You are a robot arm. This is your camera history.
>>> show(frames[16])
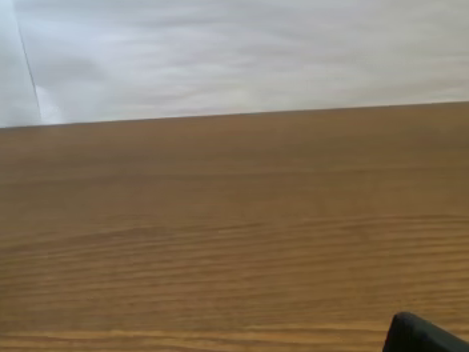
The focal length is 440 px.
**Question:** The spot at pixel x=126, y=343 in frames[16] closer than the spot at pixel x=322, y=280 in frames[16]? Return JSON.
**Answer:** {"value": true}

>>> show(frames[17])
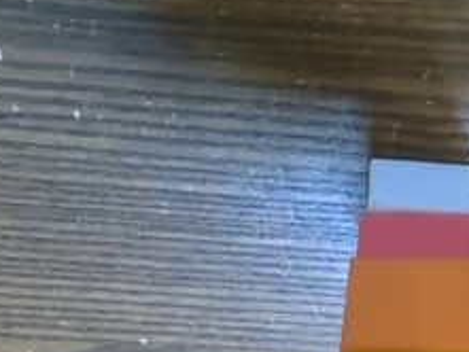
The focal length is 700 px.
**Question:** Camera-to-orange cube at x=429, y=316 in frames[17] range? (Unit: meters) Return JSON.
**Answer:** {"value_m": 0.104}

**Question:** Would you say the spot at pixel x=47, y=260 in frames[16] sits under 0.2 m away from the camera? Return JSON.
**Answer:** {"value": false}

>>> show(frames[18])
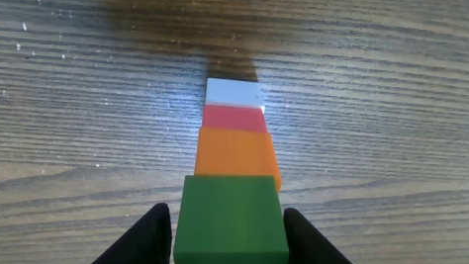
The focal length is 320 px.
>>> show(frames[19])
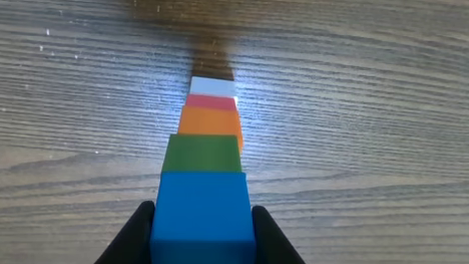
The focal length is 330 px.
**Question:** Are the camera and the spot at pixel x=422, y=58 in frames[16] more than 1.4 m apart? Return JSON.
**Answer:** {"value": false}

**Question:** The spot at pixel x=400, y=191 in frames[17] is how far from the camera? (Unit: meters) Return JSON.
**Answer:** {"value_m": 0.155}

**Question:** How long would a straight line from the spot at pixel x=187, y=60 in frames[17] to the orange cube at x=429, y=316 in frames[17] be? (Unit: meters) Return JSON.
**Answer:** {"value_m": 0.087}

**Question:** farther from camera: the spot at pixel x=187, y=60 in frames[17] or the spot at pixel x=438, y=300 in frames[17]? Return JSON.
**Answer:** {"value": "spot at pixel x=187, y=60 in frames[17]"}

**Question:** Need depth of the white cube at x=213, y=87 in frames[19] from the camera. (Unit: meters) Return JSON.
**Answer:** {"value_m": 0.189}

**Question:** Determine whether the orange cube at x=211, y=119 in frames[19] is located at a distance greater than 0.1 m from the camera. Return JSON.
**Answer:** {"value": true}

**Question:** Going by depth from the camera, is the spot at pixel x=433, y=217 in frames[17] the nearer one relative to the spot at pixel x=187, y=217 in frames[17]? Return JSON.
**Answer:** {"value": true}

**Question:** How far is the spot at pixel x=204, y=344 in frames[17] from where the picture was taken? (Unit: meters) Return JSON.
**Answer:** {"value_m": 0.197}

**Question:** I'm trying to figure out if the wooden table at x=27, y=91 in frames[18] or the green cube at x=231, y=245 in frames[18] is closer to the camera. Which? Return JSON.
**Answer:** {"value": "green cube"}

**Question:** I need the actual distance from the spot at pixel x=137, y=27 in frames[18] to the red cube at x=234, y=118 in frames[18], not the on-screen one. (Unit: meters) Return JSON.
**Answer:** {"value_m": 0.063}

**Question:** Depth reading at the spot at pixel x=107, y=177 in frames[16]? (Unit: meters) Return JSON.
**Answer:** {"value_m": 0.483}

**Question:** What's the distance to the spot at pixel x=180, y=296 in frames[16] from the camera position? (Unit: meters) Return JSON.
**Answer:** {"value_m": 0.330}

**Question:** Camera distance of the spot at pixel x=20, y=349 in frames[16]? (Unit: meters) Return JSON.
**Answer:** {"value_m": 0.281}

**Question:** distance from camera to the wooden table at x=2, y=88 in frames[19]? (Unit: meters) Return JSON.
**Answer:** {"value_m": 0.188}

